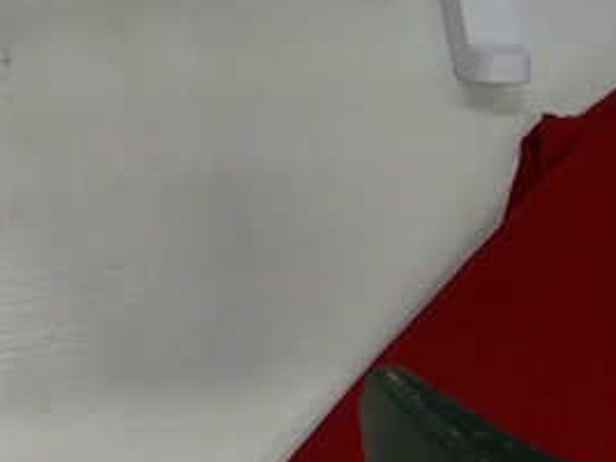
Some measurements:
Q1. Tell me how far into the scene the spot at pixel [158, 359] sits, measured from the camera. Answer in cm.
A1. 39.7 cm

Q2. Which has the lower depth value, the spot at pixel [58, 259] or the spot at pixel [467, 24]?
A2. the spot at pixel [58, 259]

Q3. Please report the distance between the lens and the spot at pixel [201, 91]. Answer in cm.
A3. 45.4 cm

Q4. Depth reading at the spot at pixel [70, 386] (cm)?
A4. 38.3 cm

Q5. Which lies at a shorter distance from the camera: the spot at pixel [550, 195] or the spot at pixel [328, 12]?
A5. the spot at pixel [550, 195]

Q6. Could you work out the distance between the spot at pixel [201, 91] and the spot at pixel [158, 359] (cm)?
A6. 14.0 cm

